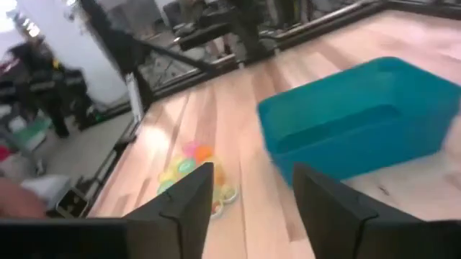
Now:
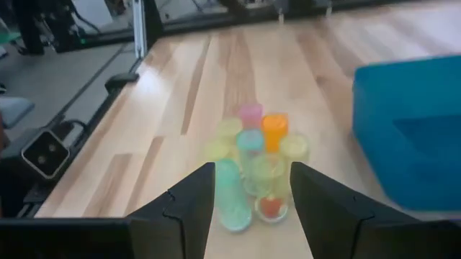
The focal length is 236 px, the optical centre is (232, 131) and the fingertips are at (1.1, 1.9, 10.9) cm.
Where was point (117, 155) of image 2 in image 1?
[120, 197]
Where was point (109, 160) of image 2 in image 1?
[115, 201]
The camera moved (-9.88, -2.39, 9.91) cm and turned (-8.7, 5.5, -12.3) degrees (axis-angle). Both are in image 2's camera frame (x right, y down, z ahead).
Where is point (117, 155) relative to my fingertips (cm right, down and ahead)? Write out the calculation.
Same point in image 1: (120, 197)
Lens distortion: small
Corrected for the turn = (120, 197) rotated by (8.7, -5.5, 12.3) degrees = (86, 134)
Parallax in x = 86 - 117 = -31 px
Pixels from centre = 86 - 232 = -146 px
Depth = (focal length · move right - pixels from centre · move ahead) / parallax = (236 · (-9.88) - (-146) · 9.91) / (-31) = (-2331.68 - (-1446.86)) / (-31) = -884.82 / (-31) = 28.5 cm
Right of the camera ≈ -14.0 cm
Down from the camera ≈ 3.0 cm
Offset = (right, down, depth) - fingertips = (-14.0, 3.0, 28.5) - (1.1, 1.9, 10.9) = (-15.1, 1.1, 17.6) cm
Between the fingers? no
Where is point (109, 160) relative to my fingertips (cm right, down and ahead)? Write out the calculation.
Same point in image 1: (115, 201)
Lens distortion: small
Corrected for the turn = (115, 201) rotated by (8.7, -5.5, 12.3) degrees = (80, 137)
Parallax in x = 80 - 109 = -29 px
Pixels from centre = 80 - 232 = -152 px
Depth = (focal length · move right - pixels from centre · move ahead) / parallax = (236 · (-9.88) - (-152) · 9.91) / (-29) = (-2331.68 - (-1506.32)) / (-29) = -825.36 / (-29) = 28.5 cm
Right of the camera ≈ -15.0 cm
Down from the camera ≈ 3.6 cm
Offset = (right, down, depth) - fingertips = (-15.0, 3.6, 28.5) - (1.1, 1.9, 10.9) = (-16.1, 1.7, 17.6) cm
Between the fingers? no
